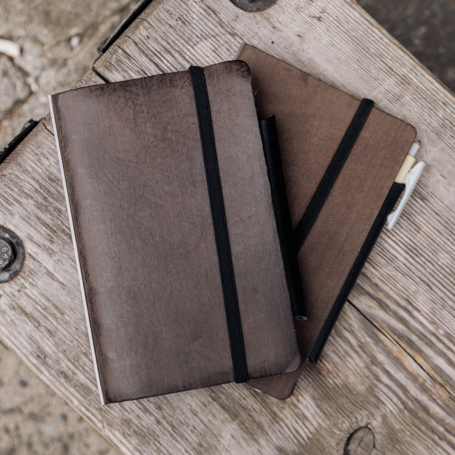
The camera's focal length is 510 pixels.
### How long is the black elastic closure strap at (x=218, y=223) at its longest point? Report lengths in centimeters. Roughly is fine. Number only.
21

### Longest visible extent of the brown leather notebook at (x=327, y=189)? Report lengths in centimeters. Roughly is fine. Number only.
22

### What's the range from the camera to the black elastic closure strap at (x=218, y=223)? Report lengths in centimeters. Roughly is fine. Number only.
33

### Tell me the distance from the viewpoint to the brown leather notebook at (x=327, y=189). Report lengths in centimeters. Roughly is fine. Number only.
36

